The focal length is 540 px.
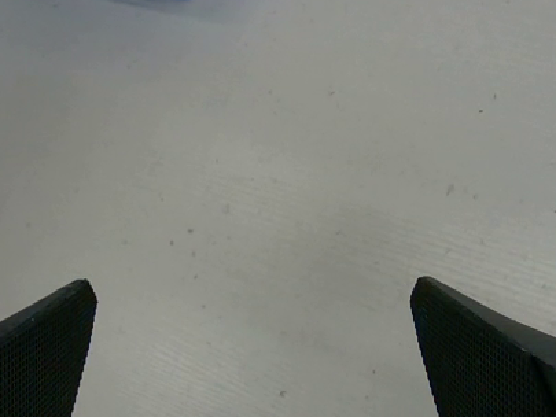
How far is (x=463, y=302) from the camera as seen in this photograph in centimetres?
12.2

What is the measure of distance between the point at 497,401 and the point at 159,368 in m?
0.288

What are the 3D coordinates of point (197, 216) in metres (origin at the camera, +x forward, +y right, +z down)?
(0.371, -0.056, 0.005)

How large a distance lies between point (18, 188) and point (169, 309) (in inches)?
6.49

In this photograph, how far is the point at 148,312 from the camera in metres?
0.362

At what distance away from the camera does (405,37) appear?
14.37 inches

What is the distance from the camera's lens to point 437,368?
0.427 ft

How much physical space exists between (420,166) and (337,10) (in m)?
0.130

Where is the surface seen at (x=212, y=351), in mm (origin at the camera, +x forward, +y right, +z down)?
(345, -43, 92)

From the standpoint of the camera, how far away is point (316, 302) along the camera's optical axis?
0.337 metres

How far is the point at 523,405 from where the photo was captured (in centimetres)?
8.8

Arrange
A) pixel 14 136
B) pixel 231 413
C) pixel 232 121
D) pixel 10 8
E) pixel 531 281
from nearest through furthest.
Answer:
pixel 531 281
pixel 231 413
pixel 232 121
pixel 14 136
pixel 10 8

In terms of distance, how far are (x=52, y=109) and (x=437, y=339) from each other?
15.09 inches

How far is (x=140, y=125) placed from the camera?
1.314 feet

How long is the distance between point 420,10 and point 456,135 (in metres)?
0.093

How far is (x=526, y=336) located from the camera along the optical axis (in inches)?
3.97

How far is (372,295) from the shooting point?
32.9 cm

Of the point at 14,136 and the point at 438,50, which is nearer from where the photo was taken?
the point at 438,50

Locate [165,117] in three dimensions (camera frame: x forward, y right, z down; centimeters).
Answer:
(39.7, -8.3, -6.7)

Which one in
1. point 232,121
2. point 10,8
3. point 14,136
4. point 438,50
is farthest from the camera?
point 10,8

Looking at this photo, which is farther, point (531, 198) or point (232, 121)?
point (232, 121)

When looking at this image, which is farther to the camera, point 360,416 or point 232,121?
point 232,121

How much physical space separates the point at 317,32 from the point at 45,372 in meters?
0.323
